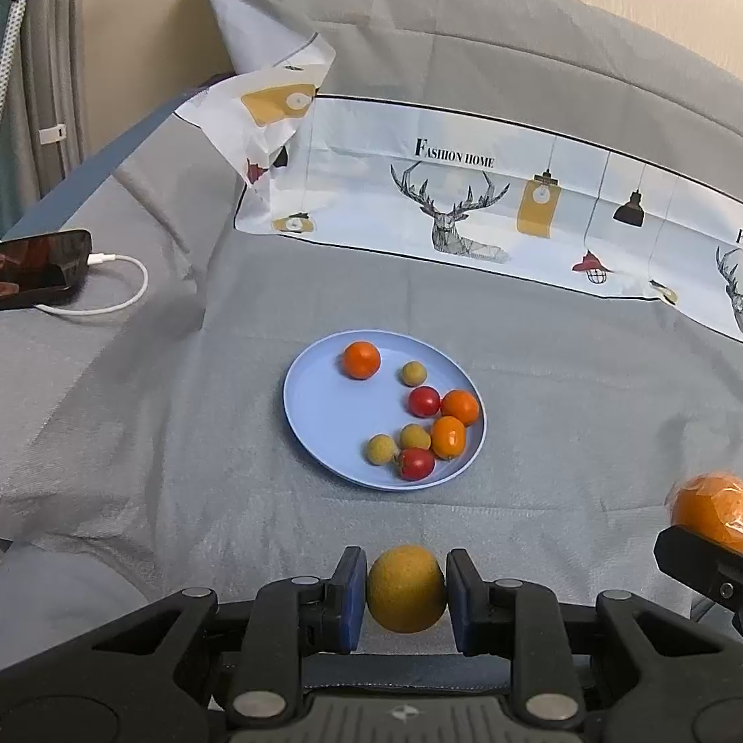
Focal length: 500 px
The phone at pixel column 2, row 277 from the light blue plate at pixel column 316, row 421, distance?
Answer:
12.0in
The yellow-brown round fruit at pixel column 407, row 595 from the folded printed sheet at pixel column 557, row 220, distance?
Answer:
30.8in
In terms of distance to the camera, which is greater: the yellow-brown round fruit or the light blue plate?
Answer:
the light blue plate
width of the light blue plate?
Answer:
7.6in
Identify whichever of the folded printed sheet and the phone lies farther from the camera.
Answer:
the folded printed sheet
